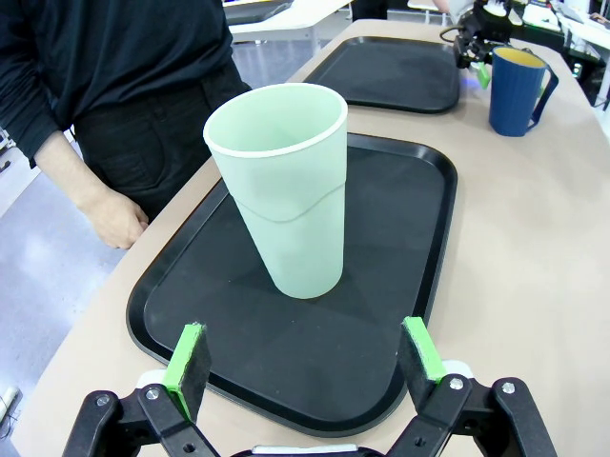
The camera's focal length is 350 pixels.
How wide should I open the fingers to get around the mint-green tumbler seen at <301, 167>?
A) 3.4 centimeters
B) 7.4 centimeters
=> B
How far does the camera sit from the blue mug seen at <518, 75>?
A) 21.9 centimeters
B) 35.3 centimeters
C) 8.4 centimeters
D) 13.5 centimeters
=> B
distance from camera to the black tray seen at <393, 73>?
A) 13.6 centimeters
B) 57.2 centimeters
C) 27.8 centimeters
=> B
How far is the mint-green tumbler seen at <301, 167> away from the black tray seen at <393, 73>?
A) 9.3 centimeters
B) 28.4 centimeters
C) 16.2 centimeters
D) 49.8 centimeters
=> D
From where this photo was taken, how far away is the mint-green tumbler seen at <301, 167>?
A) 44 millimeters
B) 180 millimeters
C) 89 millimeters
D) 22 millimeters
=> B
